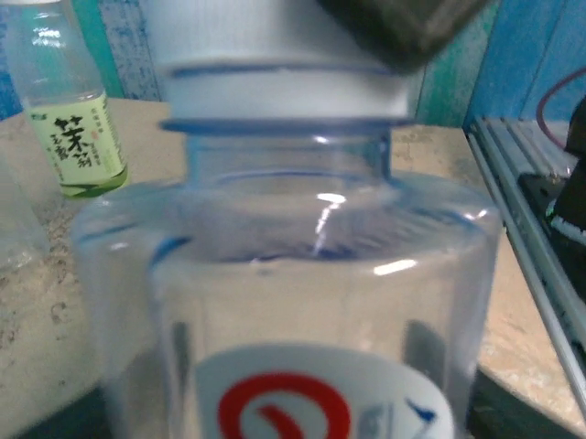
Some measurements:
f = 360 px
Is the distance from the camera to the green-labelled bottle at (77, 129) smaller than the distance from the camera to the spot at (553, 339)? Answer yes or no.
No
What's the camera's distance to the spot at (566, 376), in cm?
About 22.9 centimetres
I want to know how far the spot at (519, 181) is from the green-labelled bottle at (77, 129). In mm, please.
About 463 millimetres
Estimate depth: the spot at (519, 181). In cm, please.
About 41.7 centimetres
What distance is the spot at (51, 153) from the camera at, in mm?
About 300 millimetres
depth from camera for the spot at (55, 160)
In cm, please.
About 30.4 centimetres
